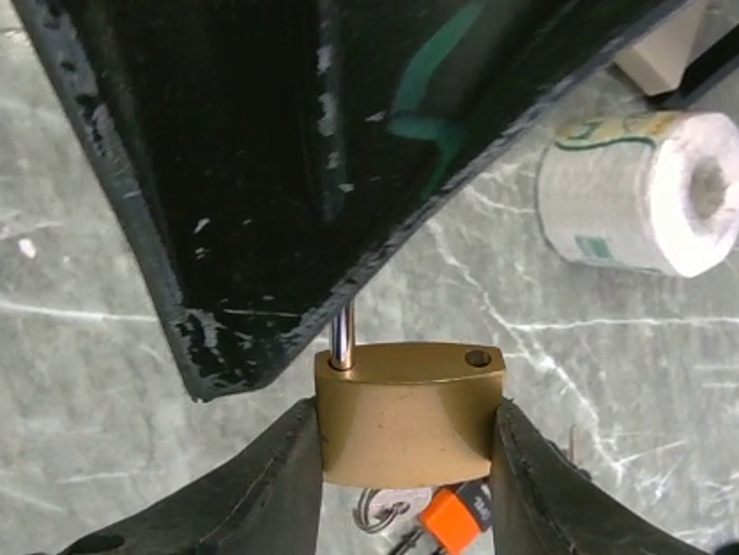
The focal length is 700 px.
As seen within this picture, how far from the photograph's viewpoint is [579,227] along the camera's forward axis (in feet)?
1.429

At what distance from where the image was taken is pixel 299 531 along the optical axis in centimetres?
11.1

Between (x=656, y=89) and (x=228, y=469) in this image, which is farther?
(x=656, y=89)

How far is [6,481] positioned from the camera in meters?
0.309

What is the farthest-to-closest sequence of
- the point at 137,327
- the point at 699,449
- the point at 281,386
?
the point at 699,449
the point at 281,386
the point at 137,327

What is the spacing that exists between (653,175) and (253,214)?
345mm

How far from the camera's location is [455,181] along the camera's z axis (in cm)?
8.6

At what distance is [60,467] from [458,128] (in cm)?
29.9

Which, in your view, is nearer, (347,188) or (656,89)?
(347,188)

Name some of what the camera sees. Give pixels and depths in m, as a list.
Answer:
- orange tag [453,522]: 0.427 m
- brass padlock [409,412]: 0.131 m

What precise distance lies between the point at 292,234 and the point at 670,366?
0.555m

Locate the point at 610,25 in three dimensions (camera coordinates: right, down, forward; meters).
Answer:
(0.026, -0.027, 0.074)

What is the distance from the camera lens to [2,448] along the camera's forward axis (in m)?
0.307

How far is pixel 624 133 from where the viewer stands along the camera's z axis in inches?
16.15

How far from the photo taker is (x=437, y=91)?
0.266 feet

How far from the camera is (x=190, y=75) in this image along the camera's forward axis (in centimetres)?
7.6

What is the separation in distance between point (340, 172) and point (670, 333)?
0.546 meters

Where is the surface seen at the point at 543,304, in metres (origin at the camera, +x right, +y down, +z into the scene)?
(0.121, 0.019, 0.476)
